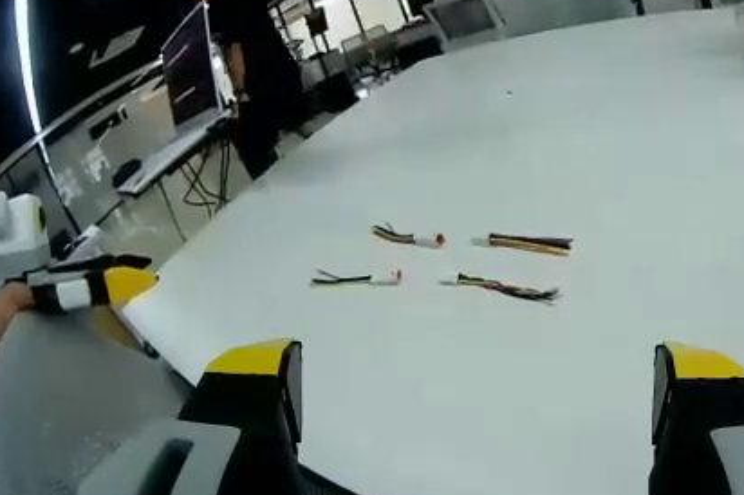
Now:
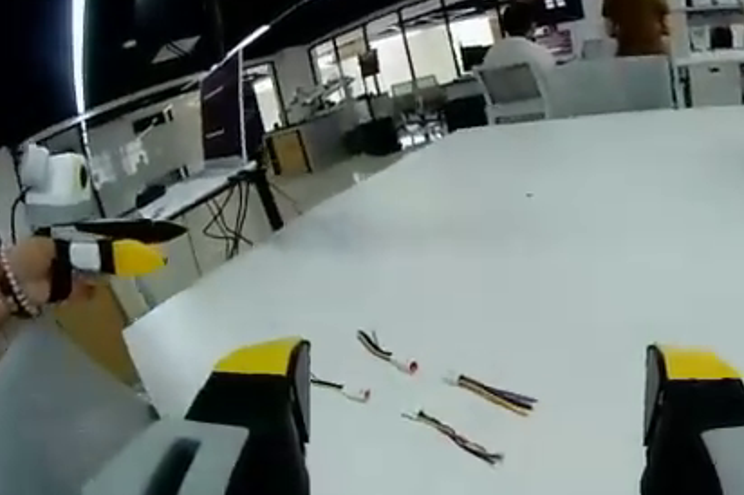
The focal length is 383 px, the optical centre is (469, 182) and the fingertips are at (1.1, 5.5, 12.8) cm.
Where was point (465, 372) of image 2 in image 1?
[493, 232]
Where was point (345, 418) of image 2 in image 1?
[379, 302]
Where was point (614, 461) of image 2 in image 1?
[667, 287]
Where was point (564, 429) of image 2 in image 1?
[609, 261]
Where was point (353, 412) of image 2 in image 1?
[385, 295]
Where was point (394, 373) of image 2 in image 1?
[421, 250]
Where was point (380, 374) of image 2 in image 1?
[407, 255]
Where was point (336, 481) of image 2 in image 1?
[387, 364]
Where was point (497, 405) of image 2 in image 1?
[535, 252]
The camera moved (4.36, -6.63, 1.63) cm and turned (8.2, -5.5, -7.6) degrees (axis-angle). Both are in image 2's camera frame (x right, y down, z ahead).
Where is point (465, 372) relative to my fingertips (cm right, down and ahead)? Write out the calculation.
Match in image 1: (493, 232)
Lens distortion: too large to triangulate
Estimated depth ≈ 29.1 cm
Right of the camera ≈ -0.4 cm
Down from the camera ≈ 15.8 cm
From the fingertips = (right, down, depth) - fingertips = (-0.4, 15.8, 29.1) - (1.1, 5.5, 12.8) = (-1.5, 10.3, 16.3) cm
Between the fingers? no
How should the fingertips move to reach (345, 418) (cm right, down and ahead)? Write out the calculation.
Match in image 1: (379, 302)
Lens distortion: too large to triangulate
Estimated depth ≈ 25.6 cm
Right of the camera ≈ -10.1 cm
Down from the camera ≈ 19.2 cm
From the fingertips = (right, down, depth) - fingertips = (-10.1, 19.2, 25.6) - (1.1, 5.5, 12.8) = (-11.2, 13.7, 12.8) cm
Between the fingers? no
